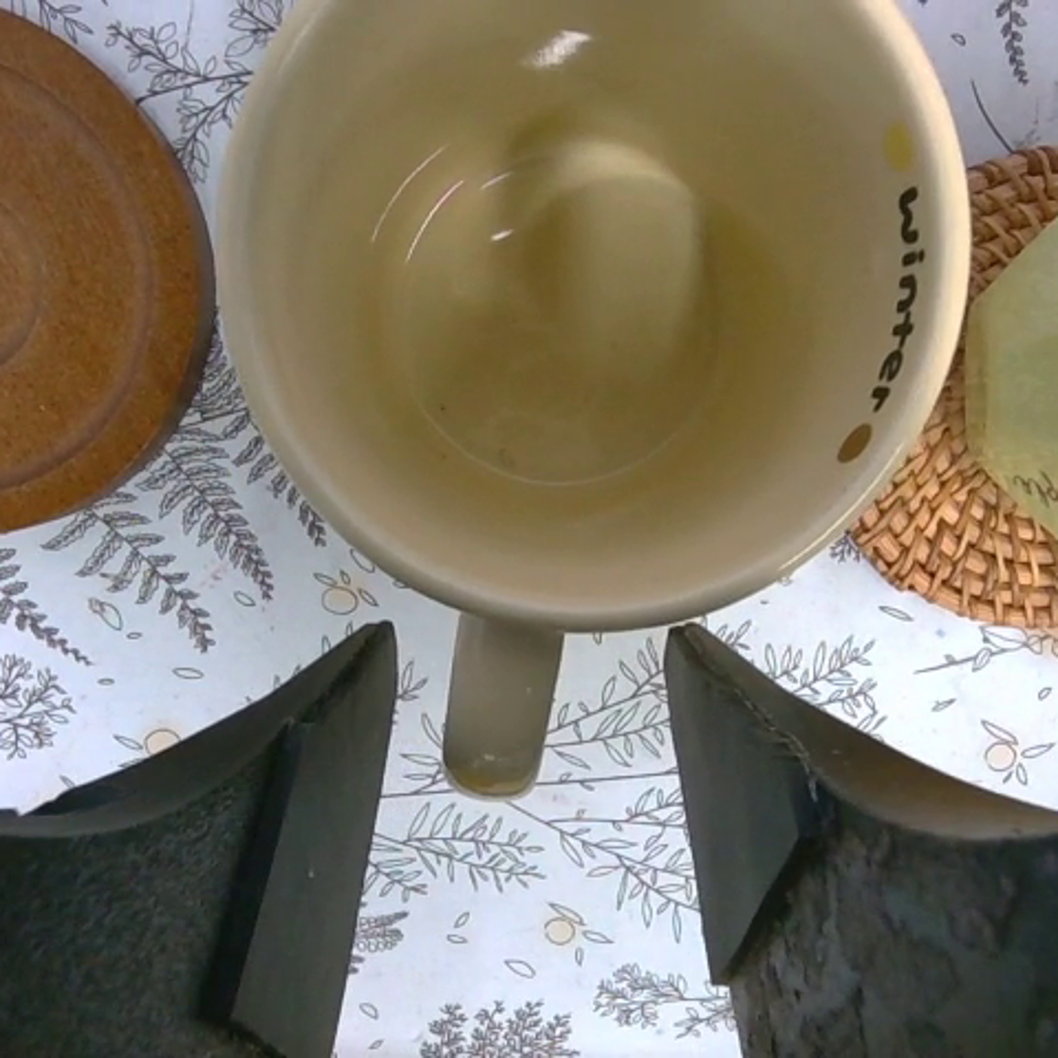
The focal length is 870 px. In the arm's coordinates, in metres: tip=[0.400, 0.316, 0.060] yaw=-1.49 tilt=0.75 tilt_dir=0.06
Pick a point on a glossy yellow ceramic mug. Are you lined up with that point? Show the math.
Glossy yellow ceramic mug: at (594, 281)
Going straight down, the gripper lands at: (530, 646)
Offset right in the image ≈ 0.013 m
Offset up in the image ≈ 0.067 m
Image right, in the arm's axes = (cos(yaw), sin(yaw)) = (cos(-1.49), sin(-1.49)) = (0.081, -0.997)
Image up, in the arm's axes = (-sin(yaw), cos(yaw)) = (0.997, 0.081)
Move = offset right · image right + offset up · image up = 0.013 · (0.081, -0.997) + 0.067 · (0.997, 0.081) = (0.068, -0.008) m
Target = tip + move = (0.400, 0.316) + (0.068, -0.008) = (0.468, 0.308) m
Distance to move = √(0.068² + (-0.008)²) = 0.068 m
Lined up (within 0.02 m)? 0.068 ≥ 0.02, so no
